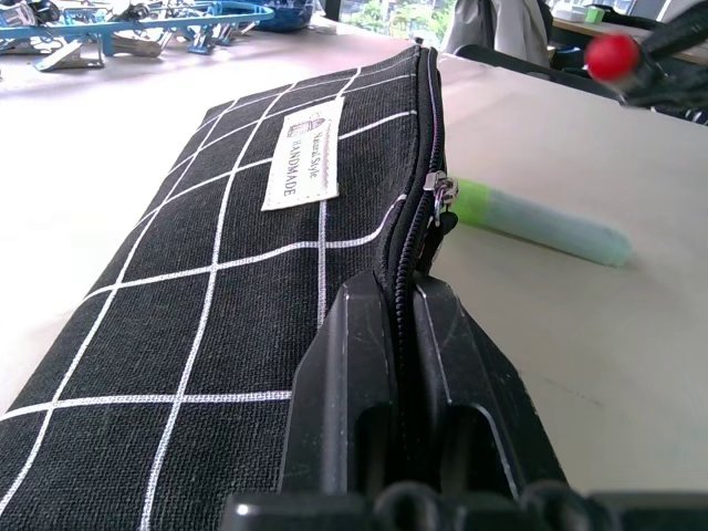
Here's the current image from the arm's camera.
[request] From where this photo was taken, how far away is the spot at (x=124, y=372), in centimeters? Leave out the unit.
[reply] 11.2
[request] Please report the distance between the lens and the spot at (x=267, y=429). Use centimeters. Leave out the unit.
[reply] 9.1
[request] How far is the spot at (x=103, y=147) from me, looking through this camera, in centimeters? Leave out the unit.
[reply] 26.6
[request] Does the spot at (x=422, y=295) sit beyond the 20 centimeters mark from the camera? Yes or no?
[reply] No.
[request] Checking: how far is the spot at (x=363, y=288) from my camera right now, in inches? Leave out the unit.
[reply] 3.4
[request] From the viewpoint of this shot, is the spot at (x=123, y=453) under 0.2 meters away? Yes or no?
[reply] Yes.
